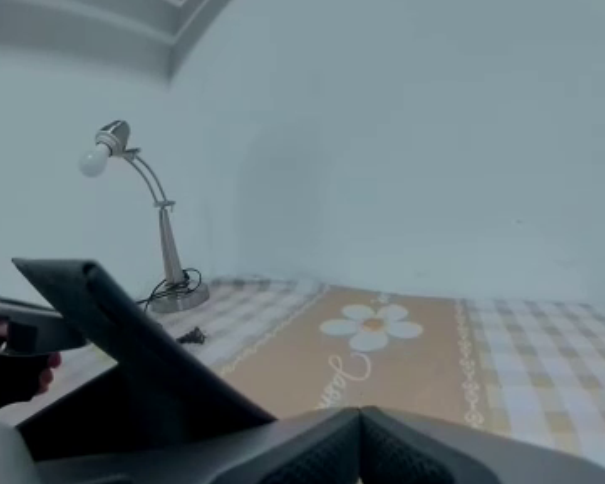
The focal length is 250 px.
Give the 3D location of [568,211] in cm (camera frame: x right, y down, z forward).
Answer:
(53.7, -9.0, 34.7)

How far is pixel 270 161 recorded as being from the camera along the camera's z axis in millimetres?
667

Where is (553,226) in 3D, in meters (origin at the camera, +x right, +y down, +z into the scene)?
(0.510, -0.055, 0.367)

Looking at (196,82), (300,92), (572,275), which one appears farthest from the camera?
(196,82)

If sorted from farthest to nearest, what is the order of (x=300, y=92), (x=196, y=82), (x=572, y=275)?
(x=196, y=82) > (x=300, y=92) > (x=572, y=275)

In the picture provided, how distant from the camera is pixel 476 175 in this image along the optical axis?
44.0 centimetres

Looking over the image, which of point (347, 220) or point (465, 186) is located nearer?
point (465, 186)

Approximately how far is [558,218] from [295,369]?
1.920 feet

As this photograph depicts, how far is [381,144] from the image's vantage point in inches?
20.81

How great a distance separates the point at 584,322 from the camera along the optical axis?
26.8 cm

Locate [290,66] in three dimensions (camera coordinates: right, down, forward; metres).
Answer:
(-0.045, -0.452, 0.609)

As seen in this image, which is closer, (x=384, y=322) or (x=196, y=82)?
(x=384, y=322)

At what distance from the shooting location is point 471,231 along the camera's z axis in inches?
17.95

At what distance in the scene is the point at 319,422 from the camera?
79mm

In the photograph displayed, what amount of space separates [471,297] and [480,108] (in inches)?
16.19

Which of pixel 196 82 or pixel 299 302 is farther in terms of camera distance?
pixel 196 82

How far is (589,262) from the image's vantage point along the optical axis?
0.33 metres

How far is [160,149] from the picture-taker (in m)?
0.82

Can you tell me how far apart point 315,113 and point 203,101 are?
398 millimetres

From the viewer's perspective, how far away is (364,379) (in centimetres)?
26.5

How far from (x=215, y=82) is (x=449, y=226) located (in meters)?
0.78

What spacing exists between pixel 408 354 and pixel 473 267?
0.29 meters

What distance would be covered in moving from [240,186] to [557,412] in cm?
79.7
